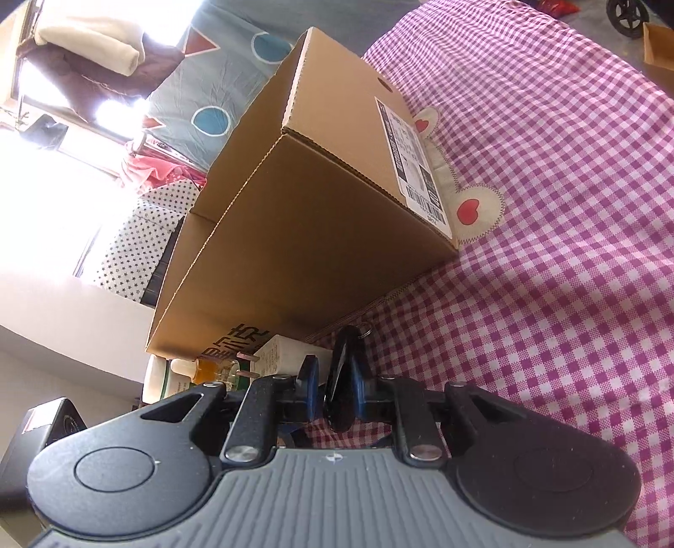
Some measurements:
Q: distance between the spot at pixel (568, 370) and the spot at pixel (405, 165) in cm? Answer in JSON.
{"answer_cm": 13}

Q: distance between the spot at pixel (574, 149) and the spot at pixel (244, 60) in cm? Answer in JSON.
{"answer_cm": 153}

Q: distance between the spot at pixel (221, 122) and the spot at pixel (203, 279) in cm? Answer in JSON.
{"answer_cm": 162}

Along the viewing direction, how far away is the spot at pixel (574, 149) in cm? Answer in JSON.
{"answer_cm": 11}

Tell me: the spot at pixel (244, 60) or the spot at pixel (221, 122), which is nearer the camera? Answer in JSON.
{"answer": "spot at pixel (244, 60)"}

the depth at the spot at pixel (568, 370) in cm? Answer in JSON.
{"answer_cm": 9}

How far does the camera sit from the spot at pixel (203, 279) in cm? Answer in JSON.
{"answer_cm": 17}

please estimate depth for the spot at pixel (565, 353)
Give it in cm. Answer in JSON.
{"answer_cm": 10}

